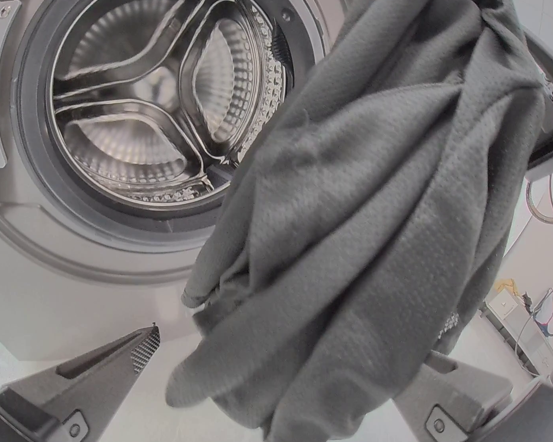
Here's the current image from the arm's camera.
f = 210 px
From the camera, how far is point (x=162, y=50)? 28.2 cm
Depth check: which is nearer the camera, the drum located at (x=142, y=104) or point (x=190, y=127)? the drum located at (x=142, y=104)
So how far is point (x=76, y=251) from the drum located at (x=142, y=104)? 32.3 cm
How much is the distance from point (x=190, y=127) to point (x=162, y=50)? 17.7 cm
